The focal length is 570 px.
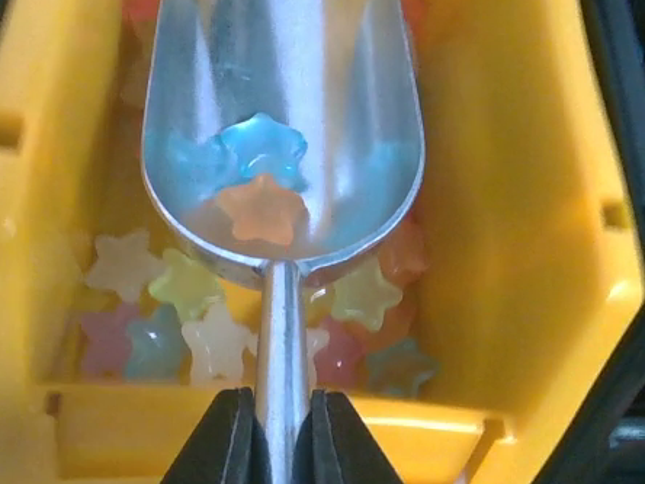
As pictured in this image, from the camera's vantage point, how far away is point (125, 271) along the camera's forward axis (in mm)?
152

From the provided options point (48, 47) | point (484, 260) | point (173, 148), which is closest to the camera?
point (48, 47)

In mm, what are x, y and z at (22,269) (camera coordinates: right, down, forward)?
(-49, 5, 89)

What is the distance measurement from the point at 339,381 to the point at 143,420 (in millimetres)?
61

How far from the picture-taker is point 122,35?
0.547 ft

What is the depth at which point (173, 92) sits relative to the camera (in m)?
0.122

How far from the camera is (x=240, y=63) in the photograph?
0.129 m

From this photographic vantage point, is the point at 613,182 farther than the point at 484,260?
No

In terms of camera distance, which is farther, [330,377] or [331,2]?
[330,377]

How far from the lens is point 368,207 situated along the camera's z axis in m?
0.119

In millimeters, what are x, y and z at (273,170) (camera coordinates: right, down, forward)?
(-11, -15, 122)

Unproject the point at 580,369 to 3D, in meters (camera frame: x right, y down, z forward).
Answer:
(0.052, 0.026, 0.119)

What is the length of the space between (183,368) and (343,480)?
9.4cm

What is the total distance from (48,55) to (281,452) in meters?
0.075

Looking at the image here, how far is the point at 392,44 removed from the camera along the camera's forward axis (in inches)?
5.00

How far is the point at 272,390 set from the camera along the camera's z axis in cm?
8.5

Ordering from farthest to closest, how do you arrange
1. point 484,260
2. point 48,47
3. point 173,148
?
point 484,260, point 173,148, point 48,47

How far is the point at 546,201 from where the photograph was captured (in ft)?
0.419

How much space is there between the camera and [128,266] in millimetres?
153

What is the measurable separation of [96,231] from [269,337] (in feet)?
0.281

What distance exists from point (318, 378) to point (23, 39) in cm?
11.0

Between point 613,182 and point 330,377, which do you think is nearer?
point 613,182
